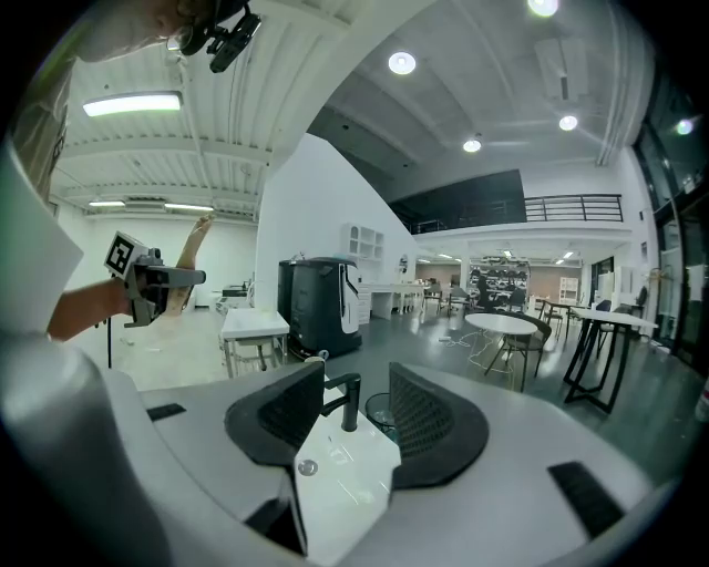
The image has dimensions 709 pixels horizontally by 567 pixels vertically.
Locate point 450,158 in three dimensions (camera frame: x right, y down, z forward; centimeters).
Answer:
(358.9, -478.8, 513.8)

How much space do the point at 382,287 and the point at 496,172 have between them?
576.0 centimetres

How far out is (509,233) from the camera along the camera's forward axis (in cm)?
399.5

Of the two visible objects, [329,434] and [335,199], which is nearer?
[329,434]

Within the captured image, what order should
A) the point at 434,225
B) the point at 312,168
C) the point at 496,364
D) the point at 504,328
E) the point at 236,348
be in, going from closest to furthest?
1. the point at 504,328
2. the point at 496,364
3. the point at 236,348
4. the point at 312,168
5. the point at 434,225

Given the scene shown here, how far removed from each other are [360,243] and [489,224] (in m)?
5.013

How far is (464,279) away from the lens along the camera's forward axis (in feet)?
17.218

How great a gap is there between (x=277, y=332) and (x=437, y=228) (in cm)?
729.3

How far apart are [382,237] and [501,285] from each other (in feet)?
13.729

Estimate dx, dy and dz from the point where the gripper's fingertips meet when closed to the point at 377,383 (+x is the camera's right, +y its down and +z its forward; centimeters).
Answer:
(17.2, 82.5, 119.4)

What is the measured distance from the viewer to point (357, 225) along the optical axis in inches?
125.72

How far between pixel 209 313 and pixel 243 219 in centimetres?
283.9

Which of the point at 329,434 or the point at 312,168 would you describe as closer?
the point at 329,434

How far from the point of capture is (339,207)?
3115 mm

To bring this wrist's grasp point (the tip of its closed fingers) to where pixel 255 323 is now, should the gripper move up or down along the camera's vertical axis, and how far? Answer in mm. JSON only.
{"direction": "down", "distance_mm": 273}

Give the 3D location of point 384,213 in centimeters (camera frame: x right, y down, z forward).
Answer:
(66.6, -169.8, 392.5)

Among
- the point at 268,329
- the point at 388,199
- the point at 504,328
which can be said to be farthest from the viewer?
the point at 388,199

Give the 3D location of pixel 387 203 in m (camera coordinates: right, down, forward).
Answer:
(1.431, -3.864, 7.691)

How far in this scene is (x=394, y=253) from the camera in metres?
4.190

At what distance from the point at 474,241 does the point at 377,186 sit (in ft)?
17.708

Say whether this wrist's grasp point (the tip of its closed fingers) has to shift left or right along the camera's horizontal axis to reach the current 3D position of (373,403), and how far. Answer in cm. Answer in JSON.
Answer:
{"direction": "right", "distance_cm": 9.2}

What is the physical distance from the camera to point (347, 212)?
127.61 inches

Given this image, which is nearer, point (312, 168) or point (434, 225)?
point (312, 168)

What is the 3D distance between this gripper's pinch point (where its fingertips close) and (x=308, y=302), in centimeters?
155.8

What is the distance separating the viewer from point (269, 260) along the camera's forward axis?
1680mm

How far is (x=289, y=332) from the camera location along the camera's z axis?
6.011ft

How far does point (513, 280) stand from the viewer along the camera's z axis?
400.3 centimetres
